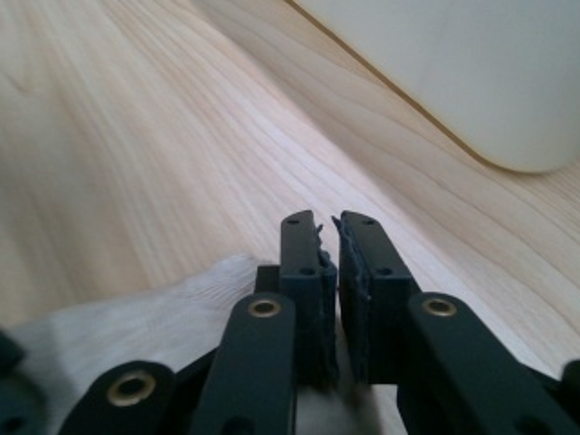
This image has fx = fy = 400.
Hey, which is nearer the camera, the surface at <71, 365> or the surface at <232, 258>? surface at <71, 365>
Which one's further back, the surface at <323, 165> or the surface at <98, 44>? surface at <98, 44>
What's the 3D distance the surface at <269, 350> to the surface at <218, 144>? [inches] 4
Find the distance between the surface at <269, 350> and the camera. [inches] 2
